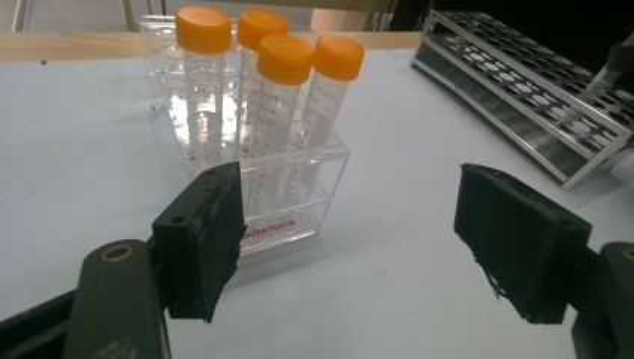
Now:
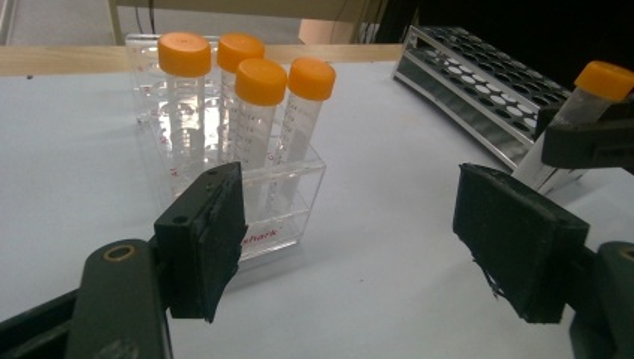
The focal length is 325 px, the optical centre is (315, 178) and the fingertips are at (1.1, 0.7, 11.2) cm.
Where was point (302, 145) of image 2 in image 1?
[325, 130]
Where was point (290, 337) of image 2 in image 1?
[309, 331]
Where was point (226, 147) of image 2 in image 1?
[245, 131]
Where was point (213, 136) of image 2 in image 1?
[231, 120]
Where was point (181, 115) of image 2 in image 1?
[198, 98]
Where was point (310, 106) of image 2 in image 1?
[335, 88]
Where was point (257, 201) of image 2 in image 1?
[276, 189]
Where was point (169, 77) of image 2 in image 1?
[186, 55]
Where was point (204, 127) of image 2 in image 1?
[222, 111]
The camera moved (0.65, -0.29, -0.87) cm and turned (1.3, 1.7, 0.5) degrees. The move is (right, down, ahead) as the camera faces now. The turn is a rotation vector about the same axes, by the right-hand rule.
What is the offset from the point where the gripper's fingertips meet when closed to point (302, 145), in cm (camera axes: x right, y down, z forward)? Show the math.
Same point in image 1: (325, 130)
Lens distortion: small
Corrected for the turn = (325, 130) rotated by (-1.3, -1.7, -0.5) degrees = (315, 137)
Shift in x = 315 - 302 = 13 px
Pixels from centre = 315 - 315 = 0 px
Depth = (focal length * move right - pixels from centre * move ahead) / shift = (325 * 0.65 - 0 * (-0.87)) / 13 = (211.25 - 0) / 13 = 211.25 / 13 = 16.2 cm
Right of the camera = (x - centre x) * depth / focal length = (302 - 315) * 16.2 / 325 = -0.6 cm
Down from the camera = (y - centre y) * depth / focal length = (145 - 178) * 16.2 / 325 = -1.6 cm
Offset = (right, down, depth) - fingertips = (-0.6, -1.6, 16.2) - (1.1, 0.7, 11.2) = (-1.7, -2.3, 5.0) cm
Would the fingertips close on that exact spot? no
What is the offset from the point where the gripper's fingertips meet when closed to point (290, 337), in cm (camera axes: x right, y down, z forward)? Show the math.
Same point in image 1: (309, 331)
Lens distortion: small
Corrected for the turn = (309, 331) rotated by (-1.3, -1.7, -0.5) degrees = (301, 340)
Shift in x = 301 - 290 = 11 px
Pixels from centre = 301 - 315 = -14 px
Depth = (focal length * move right - pixels from centre * move ahead) / shift = (325 * 0.65 - (-14) * (-0.87)) / 11 = (211.25 - 12.18) / 11 = 199.07 / 11 = 18.1 cm
Right of the camera = (x - centre x) * depth / focal length = (290 - 315) * 18.1 / 325 = -1.4 cm
Down from the camera = (y - centre y) * depth / focal length = (337 - 178) * 18.1 / 325 = 8.9 cm
Offset = (right, down, depth) - fingertips = (-1.4, 8.9, 18.1) - (1.1, 0.7, 11.2) = (-2.5, 8.2, 6.9) cm
Would the fingertips close on that exact spot? no
